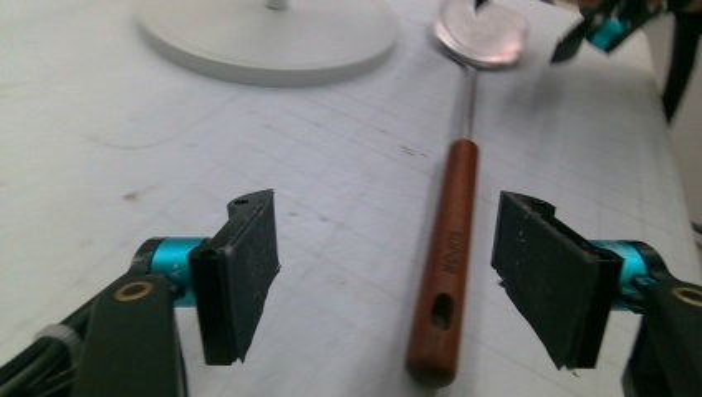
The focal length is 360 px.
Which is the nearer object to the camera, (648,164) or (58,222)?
(58,222)

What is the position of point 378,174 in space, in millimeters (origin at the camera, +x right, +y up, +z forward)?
(15, 13, 198)

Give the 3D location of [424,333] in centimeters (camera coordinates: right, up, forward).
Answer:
(2.6, -4.8, 12.7)

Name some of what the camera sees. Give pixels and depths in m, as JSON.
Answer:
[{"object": "spoon", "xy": [447, 257], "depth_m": 0.149}]

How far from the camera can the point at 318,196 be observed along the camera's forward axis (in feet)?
0.60

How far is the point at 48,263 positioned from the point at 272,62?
0.543 feet

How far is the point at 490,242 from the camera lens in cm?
17.8

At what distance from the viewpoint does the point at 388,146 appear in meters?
0.21

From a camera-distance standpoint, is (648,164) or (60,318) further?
(648,164)

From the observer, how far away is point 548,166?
225 mm

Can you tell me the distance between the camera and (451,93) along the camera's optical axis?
26.6 cm

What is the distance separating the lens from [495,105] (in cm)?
26.5

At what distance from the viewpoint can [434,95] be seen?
0.858 ft

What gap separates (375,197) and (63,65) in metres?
0.21

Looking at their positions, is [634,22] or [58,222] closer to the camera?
[58,222]

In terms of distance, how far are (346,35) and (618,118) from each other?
0.728 ft

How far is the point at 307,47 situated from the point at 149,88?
108 mm

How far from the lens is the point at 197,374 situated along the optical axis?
0.12 metres
